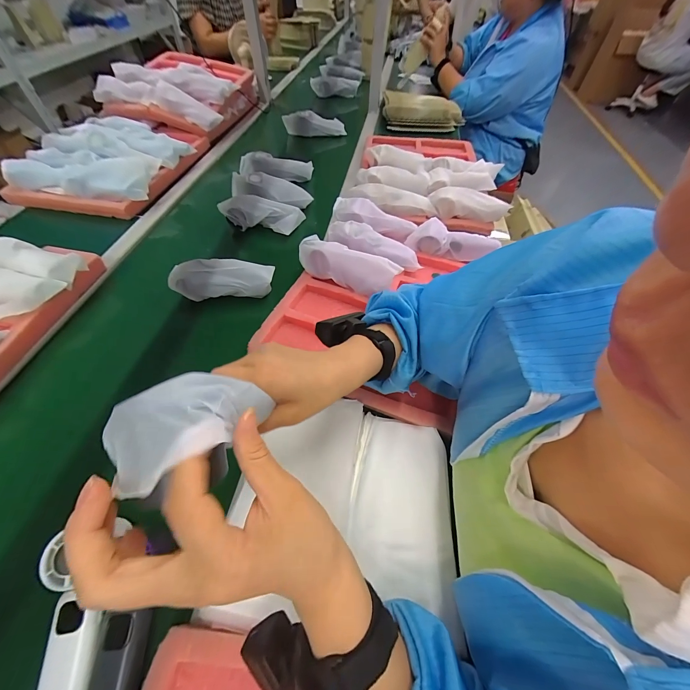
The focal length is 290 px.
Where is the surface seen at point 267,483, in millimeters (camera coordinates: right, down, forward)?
(-46, 83, 174)

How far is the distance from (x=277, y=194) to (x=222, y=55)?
140.5 cm

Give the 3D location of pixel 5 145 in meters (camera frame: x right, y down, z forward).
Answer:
(-1.749, -1.026, 1.503)

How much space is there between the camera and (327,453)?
1.209ft

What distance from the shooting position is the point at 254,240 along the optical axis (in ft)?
2.253

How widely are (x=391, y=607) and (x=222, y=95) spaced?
125.9 centimetres

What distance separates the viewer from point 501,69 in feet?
3.419

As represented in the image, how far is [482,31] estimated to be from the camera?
1205 mm

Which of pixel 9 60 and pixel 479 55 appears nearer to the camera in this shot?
pixel 479 55

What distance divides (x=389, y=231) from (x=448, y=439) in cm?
42.3

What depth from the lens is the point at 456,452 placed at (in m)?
0.317

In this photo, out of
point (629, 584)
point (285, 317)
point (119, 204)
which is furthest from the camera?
point (119, 204)

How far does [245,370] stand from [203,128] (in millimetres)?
981

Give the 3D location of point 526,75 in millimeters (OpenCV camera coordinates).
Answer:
(638, -949, 1028)

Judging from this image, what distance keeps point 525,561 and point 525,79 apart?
1.471 metres

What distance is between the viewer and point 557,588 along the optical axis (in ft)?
0.569

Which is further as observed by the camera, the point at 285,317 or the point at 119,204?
the point at 119,204

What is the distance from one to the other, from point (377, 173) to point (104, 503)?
77.6cm

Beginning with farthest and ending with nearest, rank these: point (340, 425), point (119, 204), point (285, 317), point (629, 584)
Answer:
1. point (119, 204)
2. point (285, 317)
3. point (340, 425)
4. point (629, 584)

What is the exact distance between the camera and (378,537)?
330 millimetres

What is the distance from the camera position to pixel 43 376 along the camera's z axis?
18.91 inches

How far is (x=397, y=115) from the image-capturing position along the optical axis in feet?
3.324

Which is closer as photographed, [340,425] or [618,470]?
[618,470]
